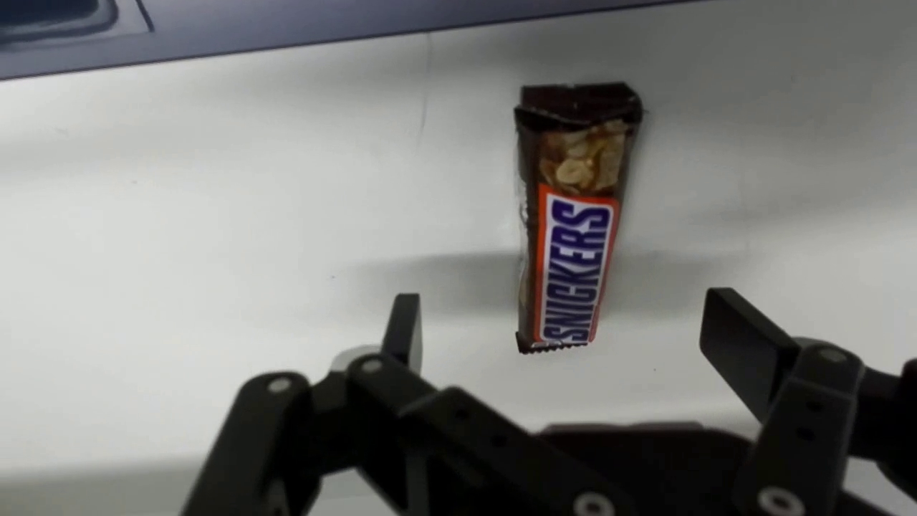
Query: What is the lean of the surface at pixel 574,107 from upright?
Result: 15°.
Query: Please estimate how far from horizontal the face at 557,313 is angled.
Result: 1°.
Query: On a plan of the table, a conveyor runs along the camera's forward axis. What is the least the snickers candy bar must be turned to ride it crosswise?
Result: 86°.
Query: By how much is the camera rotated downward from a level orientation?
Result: 44°.
